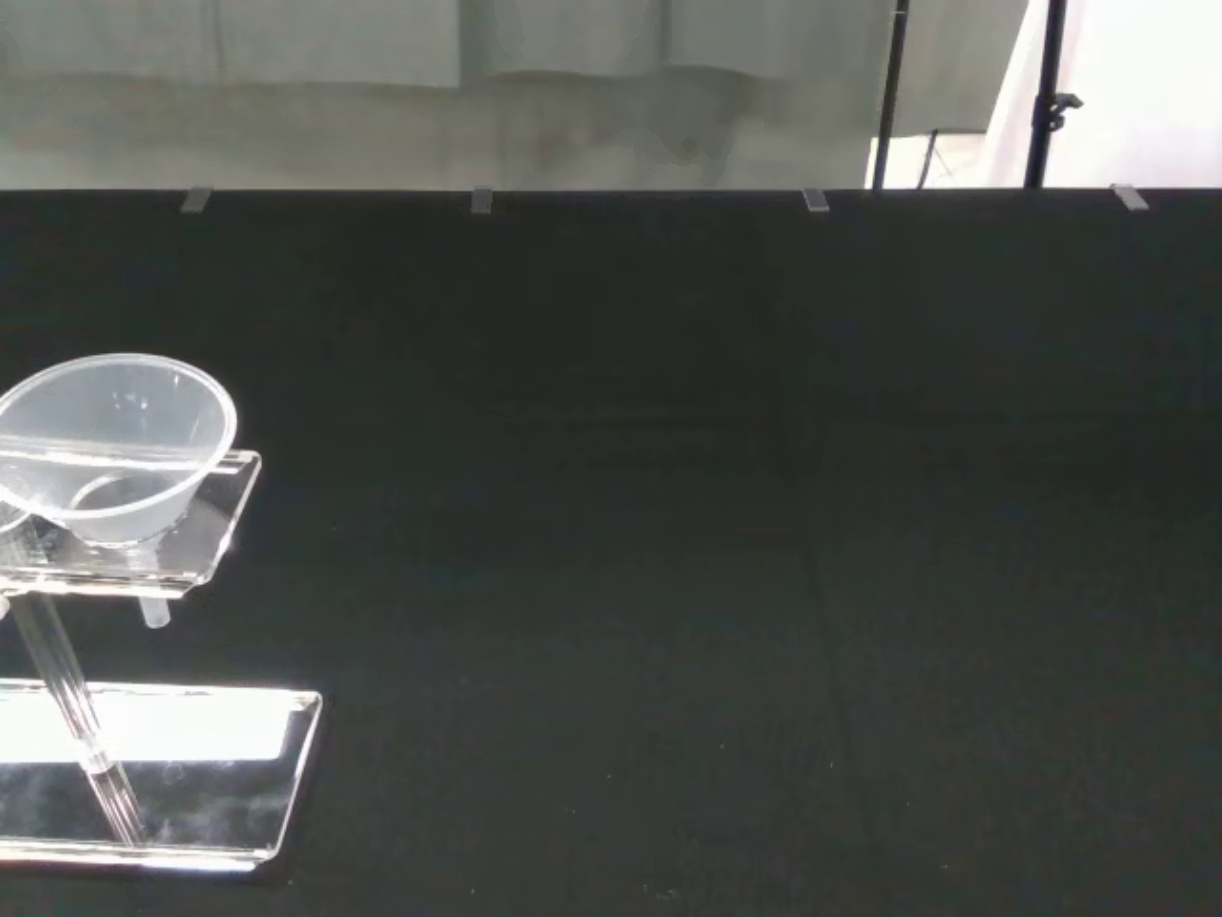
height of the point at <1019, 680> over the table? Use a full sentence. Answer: Measured up from the table, the point at <1019, 680> is at 0.0 inches.
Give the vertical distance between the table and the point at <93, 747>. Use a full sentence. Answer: The point at <93, 747> is 0.9 inches above the table.
